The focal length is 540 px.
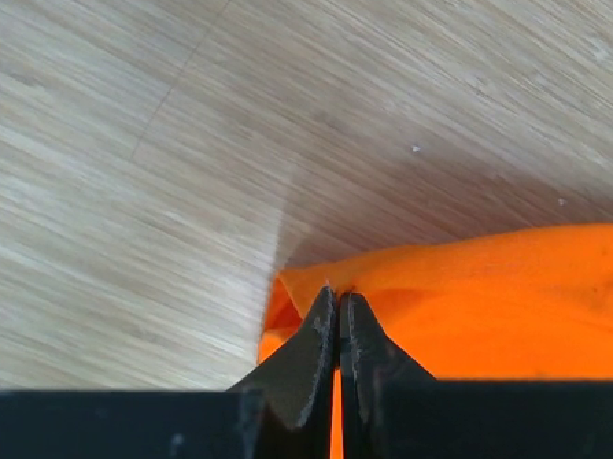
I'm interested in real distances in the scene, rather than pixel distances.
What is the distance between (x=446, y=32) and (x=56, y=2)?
0.539ft

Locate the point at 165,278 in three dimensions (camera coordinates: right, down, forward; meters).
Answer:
(-0.068, 0.024, 0.266)

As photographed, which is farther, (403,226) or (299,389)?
(403,226)

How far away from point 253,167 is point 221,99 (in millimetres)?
33

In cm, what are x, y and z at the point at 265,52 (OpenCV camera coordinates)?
(-1.7, -7.7, 23.7)

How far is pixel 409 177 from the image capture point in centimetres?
25.5

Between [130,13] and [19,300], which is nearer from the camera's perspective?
[130,13]

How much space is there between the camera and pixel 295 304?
260 mm

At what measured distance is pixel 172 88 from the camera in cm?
24.0

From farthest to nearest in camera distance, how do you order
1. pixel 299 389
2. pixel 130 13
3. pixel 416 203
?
pixel 416 203 > pixel 130 13 > pixel 299 389

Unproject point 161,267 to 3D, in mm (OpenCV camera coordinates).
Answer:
(-69, 18, 265)

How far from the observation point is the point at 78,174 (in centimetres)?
25.0

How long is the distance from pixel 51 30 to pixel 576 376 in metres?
0.314

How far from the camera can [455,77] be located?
24.2 cm

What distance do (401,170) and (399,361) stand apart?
0.558 feet

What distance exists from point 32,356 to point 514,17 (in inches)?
11.09

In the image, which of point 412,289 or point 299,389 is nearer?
point 299,389

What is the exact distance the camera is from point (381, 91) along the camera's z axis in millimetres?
243

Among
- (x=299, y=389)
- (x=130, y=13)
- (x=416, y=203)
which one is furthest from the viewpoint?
(x=416, y=203)

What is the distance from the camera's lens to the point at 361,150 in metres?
0.250

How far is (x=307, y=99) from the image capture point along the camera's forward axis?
0.798ft

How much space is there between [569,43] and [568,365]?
17.3 cm

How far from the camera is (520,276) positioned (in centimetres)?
26.4
